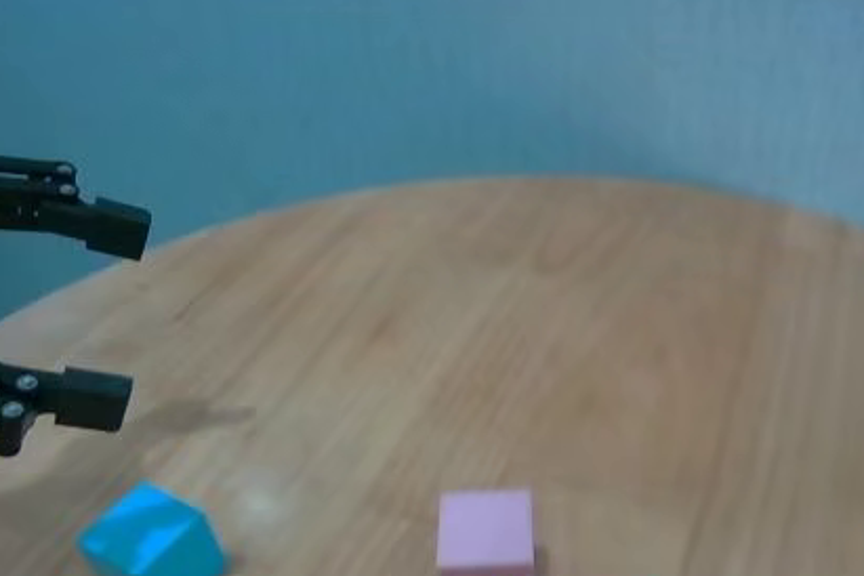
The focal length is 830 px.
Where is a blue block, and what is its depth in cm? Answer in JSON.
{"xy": [154, 551], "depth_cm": 26.3}
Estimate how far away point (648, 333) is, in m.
0.38
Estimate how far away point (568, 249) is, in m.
0.44
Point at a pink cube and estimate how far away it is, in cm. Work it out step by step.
Pixel: (486, 532)
Edges: (437, 556), (532, 552)
Size in the image = √((532 − 437)² + (556 − 552)²) = 95 px
Actual size ≈ 2.9 cm
Depth = focal length × actual size / size in the image = 830 × 2.9 / 95 = 25.3 cm
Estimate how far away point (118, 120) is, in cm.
81.5
